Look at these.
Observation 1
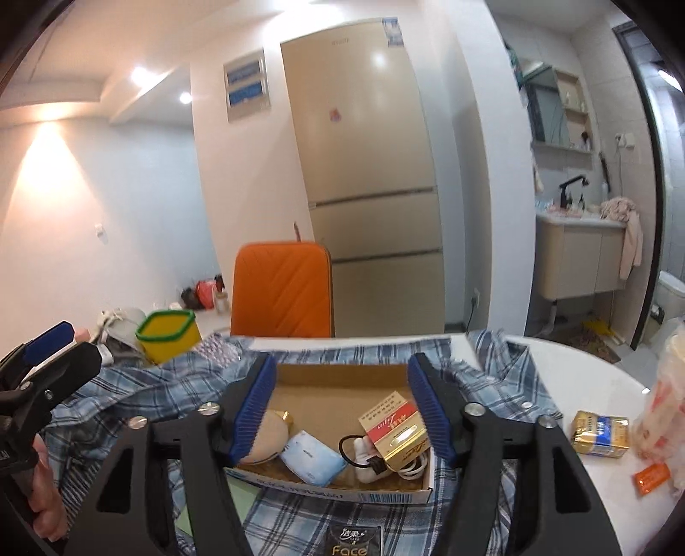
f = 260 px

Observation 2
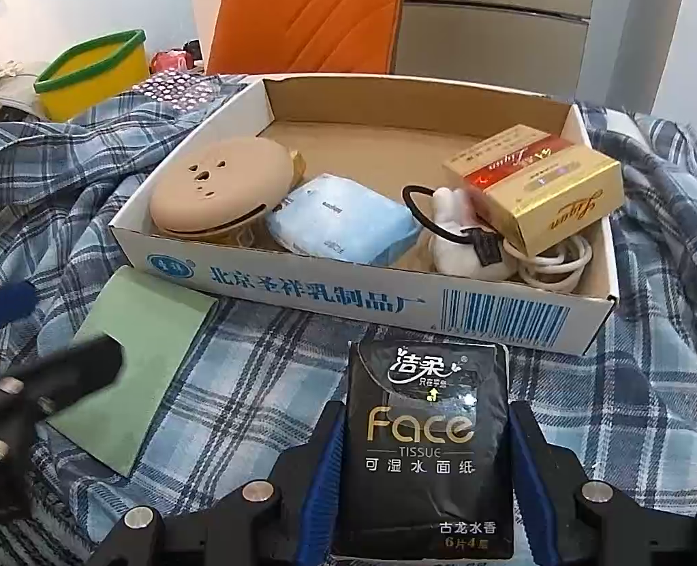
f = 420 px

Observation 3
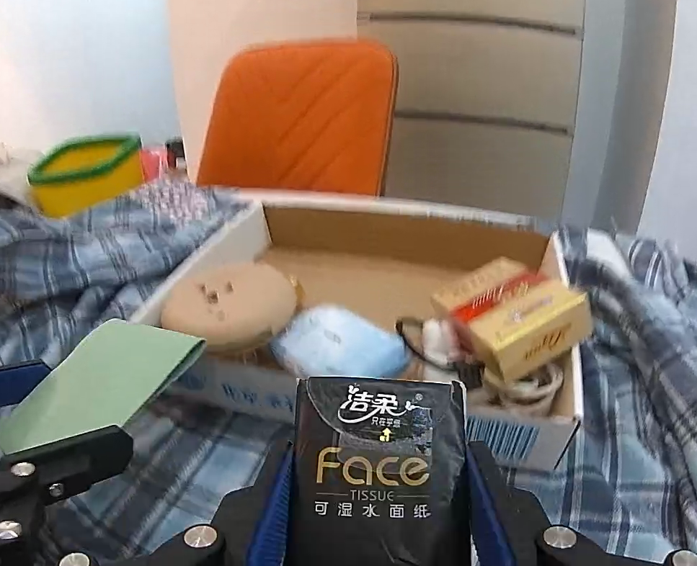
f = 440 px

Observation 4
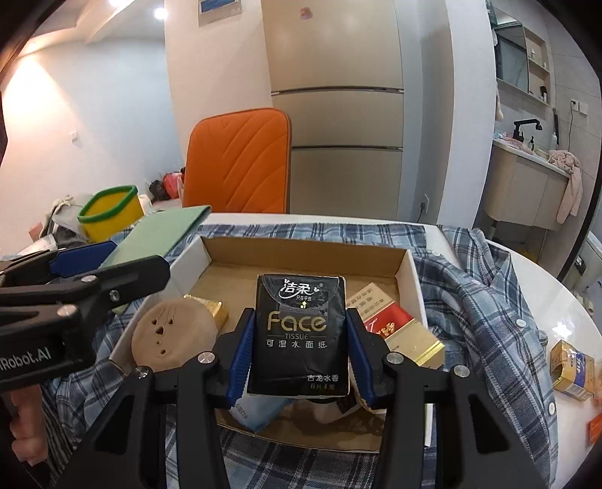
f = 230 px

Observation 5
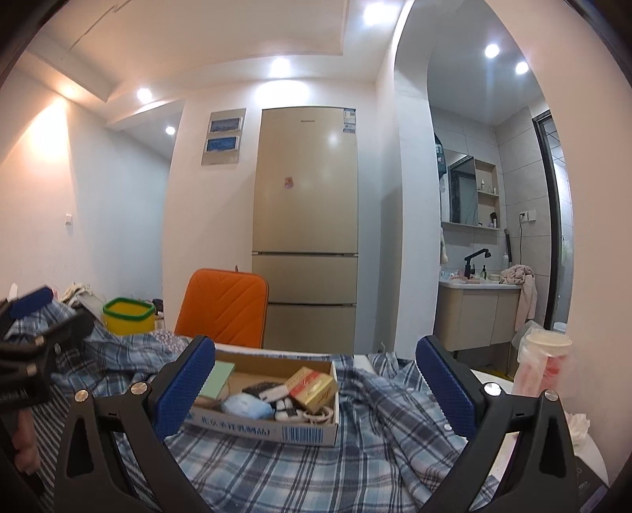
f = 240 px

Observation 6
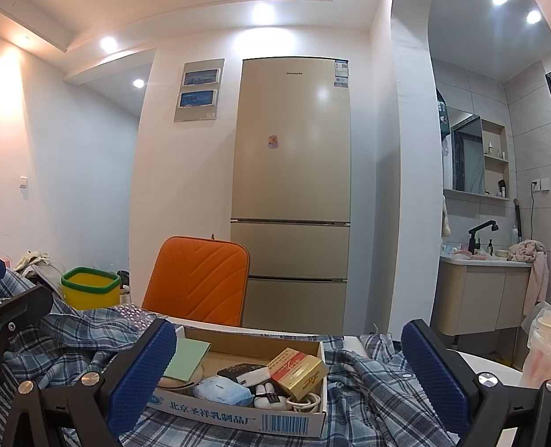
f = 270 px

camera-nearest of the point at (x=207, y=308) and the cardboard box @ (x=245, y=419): The cardboard box @ (x=245, y=419)
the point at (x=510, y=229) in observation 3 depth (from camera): 315 millimeters
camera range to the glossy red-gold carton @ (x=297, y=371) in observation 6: 296 millimeters
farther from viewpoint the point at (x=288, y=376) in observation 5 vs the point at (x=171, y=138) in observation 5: The point at (x=171, y=138) in observation 5
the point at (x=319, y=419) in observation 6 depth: 222 millimeters
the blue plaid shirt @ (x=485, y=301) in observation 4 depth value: 159 millimeters
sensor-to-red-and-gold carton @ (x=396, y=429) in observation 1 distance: 225 millimeters
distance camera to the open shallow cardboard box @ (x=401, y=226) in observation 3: 342 millimeters
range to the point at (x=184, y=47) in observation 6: 1763 millimeters
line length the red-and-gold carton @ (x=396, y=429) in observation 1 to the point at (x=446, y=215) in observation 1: 1450 millimeters
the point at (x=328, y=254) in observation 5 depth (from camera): 1167 millimeters
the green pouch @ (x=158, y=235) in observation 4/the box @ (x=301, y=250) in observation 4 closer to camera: The green pouch
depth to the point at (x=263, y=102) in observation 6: 1180 millimeters
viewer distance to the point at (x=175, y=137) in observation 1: 2423 millimeters
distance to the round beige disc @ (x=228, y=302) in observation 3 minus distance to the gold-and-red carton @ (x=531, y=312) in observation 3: 51 millimeters
